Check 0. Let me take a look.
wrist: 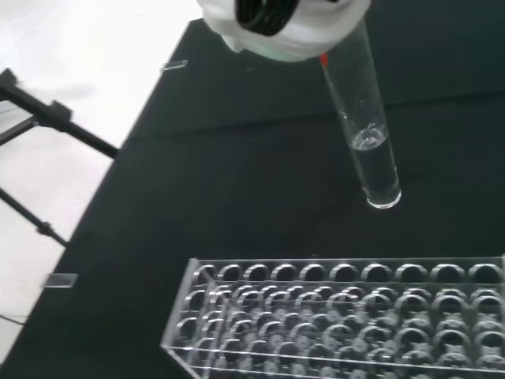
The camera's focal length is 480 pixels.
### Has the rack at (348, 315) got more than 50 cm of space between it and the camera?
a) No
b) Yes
a)

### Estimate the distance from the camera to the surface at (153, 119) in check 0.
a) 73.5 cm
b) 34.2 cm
a)

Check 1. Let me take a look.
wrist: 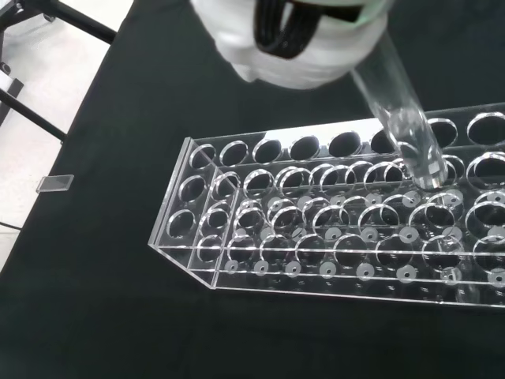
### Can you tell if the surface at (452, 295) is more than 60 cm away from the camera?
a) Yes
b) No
b)

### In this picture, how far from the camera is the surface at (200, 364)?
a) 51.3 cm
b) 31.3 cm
b)

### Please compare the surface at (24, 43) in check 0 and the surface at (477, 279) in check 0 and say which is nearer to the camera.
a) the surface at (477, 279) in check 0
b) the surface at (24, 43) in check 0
a)

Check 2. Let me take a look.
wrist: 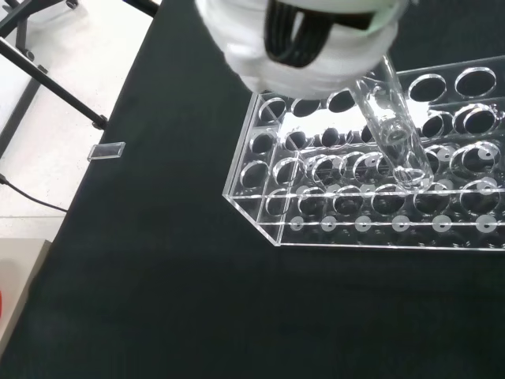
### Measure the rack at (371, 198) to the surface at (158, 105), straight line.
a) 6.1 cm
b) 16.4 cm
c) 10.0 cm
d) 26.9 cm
d)

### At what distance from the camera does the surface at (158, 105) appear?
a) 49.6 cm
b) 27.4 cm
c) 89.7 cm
a)

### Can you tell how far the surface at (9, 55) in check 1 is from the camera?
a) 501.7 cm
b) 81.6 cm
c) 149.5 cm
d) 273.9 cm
d)

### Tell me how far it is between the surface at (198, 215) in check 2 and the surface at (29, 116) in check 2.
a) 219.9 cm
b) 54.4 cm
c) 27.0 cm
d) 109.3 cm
a)

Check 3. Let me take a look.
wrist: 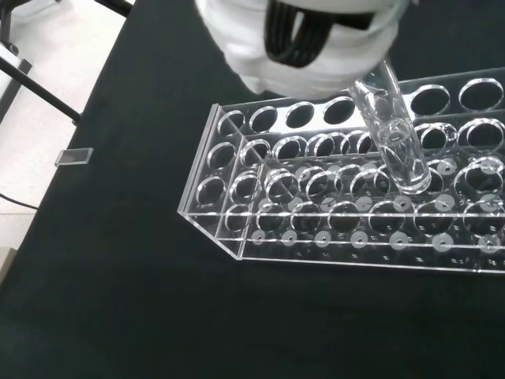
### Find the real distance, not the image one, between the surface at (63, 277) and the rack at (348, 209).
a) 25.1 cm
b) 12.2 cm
a)

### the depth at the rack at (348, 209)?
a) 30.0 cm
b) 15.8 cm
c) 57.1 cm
a)

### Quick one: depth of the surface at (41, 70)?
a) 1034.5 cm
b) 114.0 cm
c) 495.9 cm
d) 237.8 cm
d)

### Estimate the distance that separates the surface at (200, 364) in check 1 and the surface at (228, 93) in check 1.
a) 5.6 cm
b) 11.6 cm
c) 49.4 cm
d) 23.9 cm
d)

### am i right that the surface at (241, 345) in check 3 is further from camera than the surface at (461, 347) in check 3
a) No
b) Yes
b)

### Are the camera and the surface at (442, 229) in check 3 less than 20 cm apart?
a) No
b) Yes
a)

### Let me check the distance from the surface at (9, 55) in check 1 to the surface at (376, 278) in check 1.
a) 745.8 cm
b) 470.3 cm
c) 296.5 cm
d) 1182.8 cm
c)

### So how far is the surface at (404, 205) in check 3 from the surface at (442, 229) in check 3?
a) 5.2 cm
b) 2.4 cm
b)

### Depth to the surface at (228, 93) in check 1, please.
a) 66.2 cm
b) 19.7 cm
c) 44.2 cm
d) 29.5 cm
c)

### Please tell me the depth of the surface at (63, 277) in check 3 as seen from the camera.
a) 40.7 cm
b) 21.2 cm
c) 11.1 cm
a)

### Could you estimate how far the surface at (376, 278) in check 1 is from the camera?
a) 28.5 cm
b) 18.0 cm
a)

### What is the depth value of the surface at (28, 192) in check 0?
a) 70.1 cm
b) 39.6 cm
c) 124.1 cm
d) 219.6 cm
d)

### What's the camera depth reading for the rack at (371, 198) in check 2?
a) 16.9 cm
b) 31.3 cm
b)

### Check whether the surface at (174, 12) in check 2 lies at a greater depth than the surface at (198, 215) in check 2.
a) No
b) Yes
b)

